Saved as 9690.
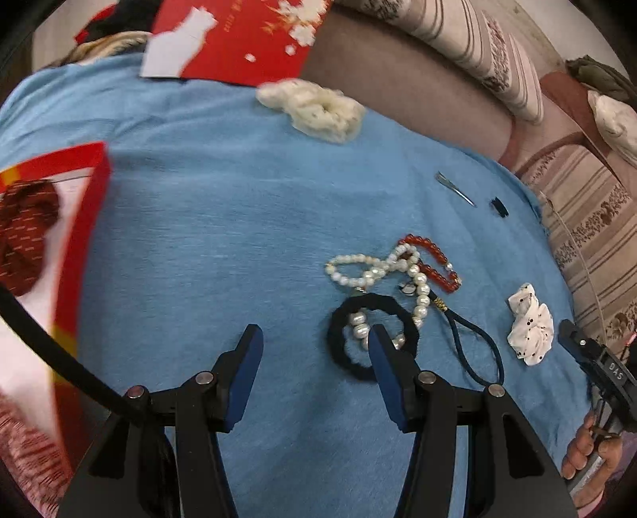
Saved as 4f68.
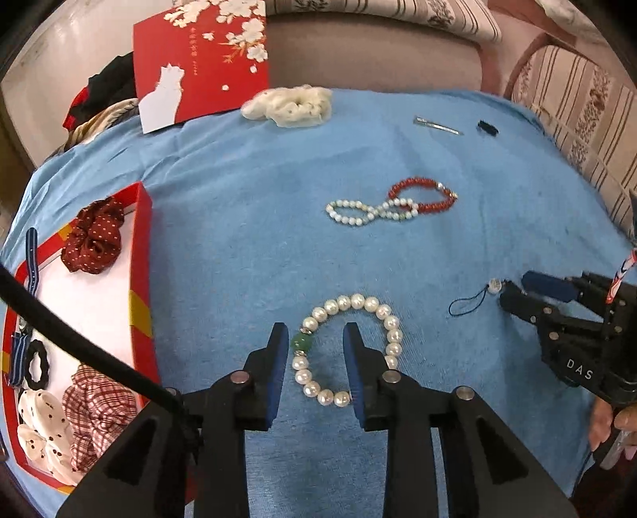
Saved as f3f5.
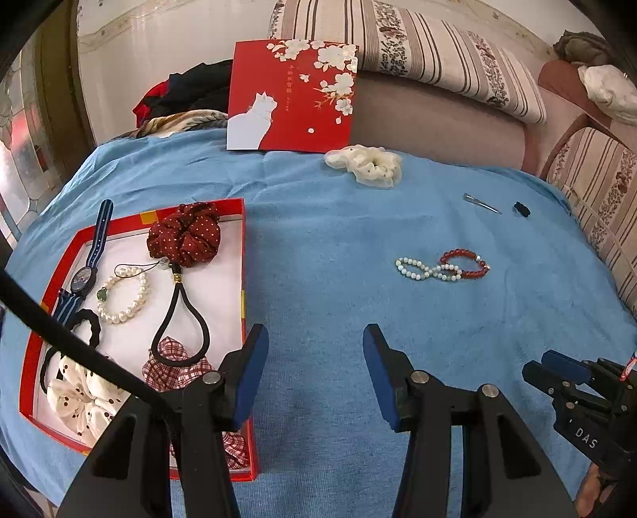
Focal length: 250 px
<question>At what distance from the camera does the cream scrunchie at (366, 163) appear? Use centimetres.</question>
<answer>About 34.5 cm.</answer>
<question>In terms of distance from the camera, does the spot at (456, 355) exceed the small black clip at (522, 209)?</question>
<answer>No.</answer>
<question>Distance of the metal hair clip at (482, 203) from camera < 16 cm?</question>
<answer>No.</answer>
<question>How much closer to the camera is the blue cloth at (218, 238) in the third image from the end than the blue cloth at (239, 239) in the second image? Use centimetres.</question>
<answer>4.4 cm.</answer>
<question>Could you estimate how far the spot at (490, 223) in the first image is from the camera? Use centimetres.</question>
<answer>About 29.0 cm.</answer>
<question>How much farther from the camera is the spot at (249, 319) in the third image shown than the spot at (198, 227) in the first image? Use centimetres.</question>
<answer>6.4 cm.</answer>
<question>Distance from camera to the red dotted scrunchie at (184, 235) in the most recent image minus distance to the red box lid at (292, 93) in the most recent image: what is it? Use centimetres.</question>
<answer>About -15.0 cm.</answer>
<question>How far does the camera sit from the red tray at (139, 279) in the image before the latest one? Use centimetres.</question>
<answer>About 14.1 cm.</answer>
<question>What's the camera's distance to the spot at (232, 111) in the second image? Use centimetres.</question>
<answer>About 31.9 cm.</answer>
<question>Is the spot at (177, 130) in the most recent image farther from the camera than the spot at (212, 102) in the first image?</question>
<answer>Yes.</answer>
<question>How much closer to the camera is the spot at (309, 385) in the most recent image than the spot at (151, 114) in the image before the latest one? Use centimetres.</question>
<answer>11.8 cm.</answer>
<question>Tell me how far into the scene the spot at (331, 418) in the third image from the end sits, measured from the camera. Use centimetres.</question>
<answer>About 11.1 cm.</answer>
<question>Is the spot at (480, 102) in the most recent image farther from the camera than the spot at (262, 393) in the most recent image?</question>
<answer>Yes.</answer>
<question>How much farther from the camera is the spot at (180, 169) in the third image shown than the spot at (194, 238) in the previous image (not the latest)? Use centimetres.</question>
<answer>18.9 cm.</answer>
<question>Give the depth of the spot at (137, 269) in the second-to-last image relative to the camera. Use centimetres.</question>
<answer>About 14.0 cm.</answer>
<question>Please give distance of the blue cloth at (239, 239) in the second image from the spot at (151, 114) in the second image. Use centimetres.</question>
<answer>About 34.1 cm.</answer>
